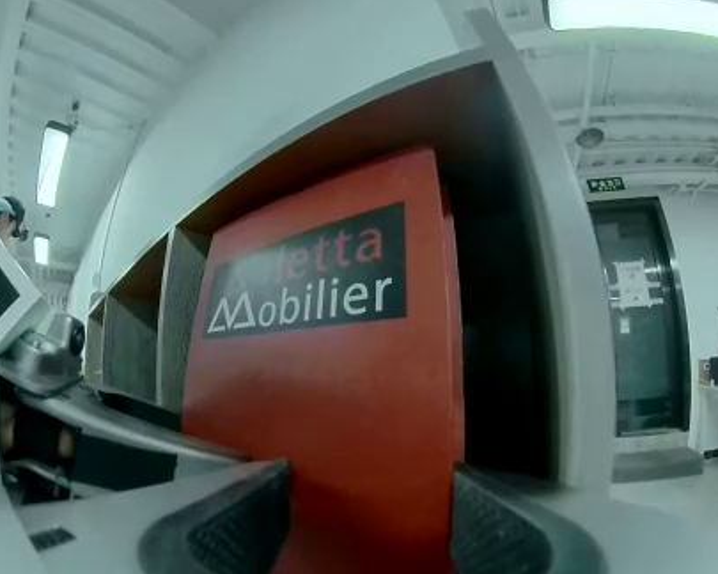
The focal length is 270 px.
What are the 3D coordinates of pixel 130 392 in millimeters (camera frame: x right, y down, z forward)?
(-402, 167, 361)

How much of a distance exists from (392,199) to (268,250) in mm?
66

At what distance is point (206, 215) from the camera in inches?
7.92

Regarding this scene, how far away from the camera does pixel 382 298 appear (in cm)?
10.1

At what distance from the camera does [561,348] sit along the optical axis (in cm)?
6.6

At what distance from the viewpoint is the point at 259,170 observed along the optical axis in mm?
160

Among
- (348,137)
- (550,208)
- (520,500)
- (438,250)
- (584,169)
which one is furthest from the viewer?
(584,169)

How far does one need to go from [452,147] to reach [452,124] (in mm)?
15

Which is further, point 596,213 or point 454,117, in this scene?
point 596,213

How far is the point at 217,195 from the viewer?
0.181m

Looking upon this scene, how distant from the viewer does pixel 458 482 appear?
0.066m

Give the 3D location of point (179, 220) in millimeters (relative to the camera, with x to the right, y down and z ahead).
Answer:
(-151, -61, 207)

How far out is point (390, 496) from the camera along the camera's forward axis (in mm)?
73

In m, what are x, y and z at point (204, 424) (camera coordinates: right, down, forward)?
(-0.080, 0.068, 0.115)

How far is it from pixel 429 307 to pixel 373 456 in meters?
0.057

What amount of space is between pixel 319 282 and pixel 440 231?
5.3cm

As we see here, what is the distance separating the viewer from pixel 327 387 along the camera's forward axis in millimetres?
97

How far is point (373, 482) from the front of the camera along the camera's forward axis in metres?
0.077

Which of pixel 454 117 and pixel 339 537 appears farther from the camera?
pixel 454 117

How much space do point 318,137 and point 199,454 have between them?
162 millimetres

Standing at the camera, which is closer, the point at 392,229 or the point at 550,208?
the point at 550,208

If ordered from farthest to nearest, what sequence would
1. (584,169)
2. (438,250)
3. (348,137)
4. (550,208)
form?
(584,169) → (348,137) → (438,250) → (550,208)

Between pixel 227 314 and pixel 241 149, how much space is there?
0.439m
